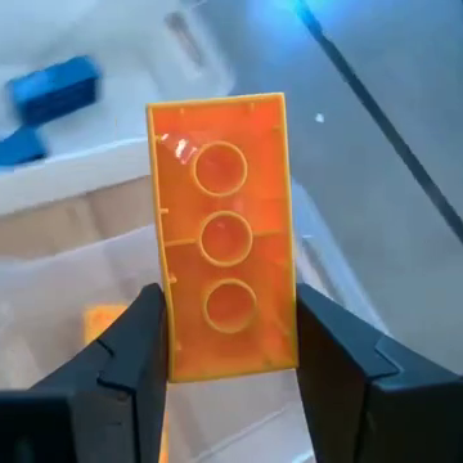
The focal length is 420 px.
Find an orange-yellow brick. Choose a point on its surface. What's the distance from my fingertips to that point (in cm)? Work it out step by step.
Where the fingertips would meet: pixel (225, 304), depth: about 10.9 cm
Orange-yellow brick: pixel (224, 290), depth: about 9.2 cm
Forward = object depth - fingertip depth = 9.2 - 10.9 = -1.7 cm
Right of the fingertips: about -0.2 cm
Down from the fingertips: about -0.6 cm
Straight-line distance = sqrt(forward^2 + right^2 + down^2) = sqrt((-1.7)^2 + (-0.2)^2 + (-0.6)^2) = 1.8 cm
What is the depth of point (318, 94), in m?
0.408
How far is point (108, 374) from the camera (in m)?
0.063
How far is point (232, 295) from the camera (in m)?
0.092
